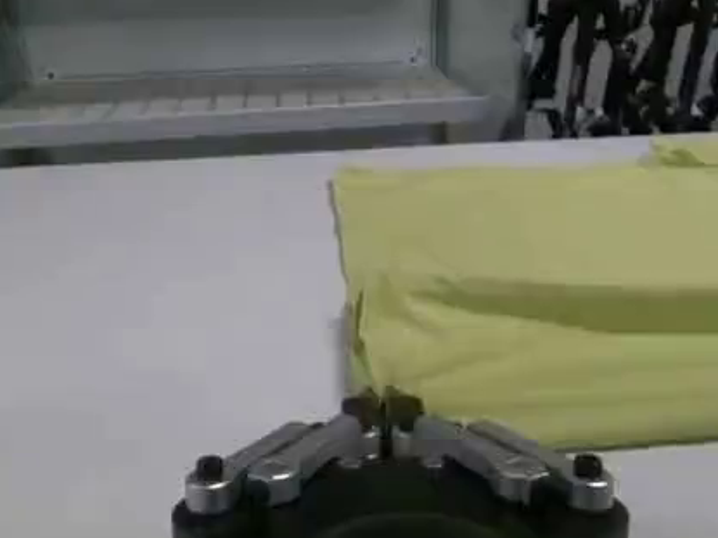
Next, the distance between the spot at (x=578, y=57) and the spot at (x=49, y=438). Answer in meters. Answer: 1.128 m
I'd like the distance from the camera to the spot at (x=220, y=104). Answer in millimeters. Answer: 996 mm
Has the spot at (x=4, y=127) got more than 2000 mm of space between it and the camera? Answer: no
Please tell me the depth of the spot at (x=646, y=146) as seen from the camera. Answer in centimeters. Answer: 54.4 cm
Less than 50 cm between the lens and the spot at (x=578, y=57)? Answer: no
